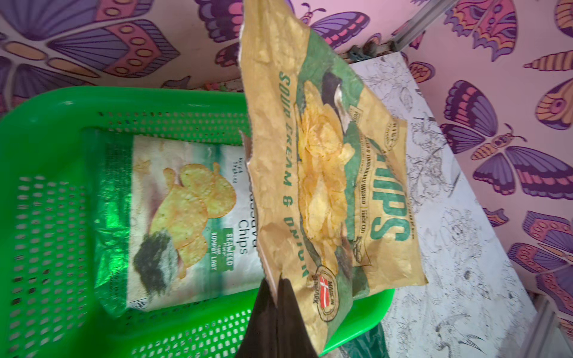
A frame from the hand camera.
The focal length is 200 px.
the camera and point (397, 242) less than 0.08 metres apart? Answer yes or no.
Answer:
no
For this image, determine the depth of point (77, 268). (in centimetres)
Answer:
19.3 centimetres
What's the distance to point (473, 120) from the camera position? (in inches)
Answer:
19.6 inches
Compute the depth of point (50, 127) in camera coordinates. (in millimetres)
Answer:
163 millimetres
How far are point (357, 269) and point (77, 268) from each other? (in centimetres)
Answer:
26.2 centimetres
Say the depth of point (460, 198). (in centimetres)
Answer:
48.3 centimetres
